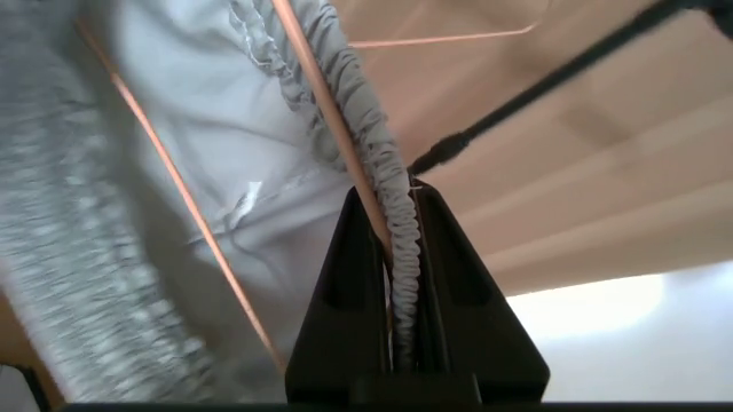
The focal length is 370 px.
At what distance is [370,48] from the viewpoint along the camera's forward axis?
778 millimetres

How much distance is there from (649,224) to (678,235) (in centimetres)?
6.3

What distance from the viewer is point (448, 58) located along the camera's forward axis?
0.76 m

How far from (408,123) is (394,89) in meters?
0.11

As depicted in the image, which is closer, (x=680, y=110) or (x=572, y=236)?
(x=680, y=110)

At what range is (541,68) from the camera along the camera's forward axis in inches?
28.74

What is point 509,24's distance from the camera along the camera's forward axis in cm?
66.1

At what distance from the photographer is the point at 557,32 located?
667 millimetres

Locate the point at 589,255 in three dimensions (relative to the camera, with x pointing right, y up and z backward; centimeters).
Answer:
(61.7, -13.4, -100.7)

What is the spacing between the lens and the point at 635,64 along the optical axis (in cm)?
68.8

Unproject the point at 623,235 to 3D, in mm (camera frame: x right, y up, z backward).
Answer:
(640, -70, -903)

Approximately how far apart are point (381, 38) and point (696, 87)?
0.59 m

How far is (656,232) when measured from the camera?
86.2 centimetres

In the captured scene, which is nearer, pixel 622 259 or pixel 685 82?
pixel 685 82

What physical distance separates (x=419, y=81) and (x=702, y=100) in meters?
0.52

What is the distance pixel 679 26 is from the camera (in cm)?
60.9

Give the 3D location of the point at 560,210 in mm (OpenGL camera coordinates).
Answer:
(515, -8, -964)

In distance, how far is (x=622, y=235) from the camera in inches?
35.61

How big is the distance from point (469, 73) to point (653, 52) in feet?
1.06

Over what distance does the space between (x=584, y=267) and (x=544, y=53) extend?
63.3 cm

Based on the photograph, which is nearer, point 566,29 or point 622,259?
point 566,29
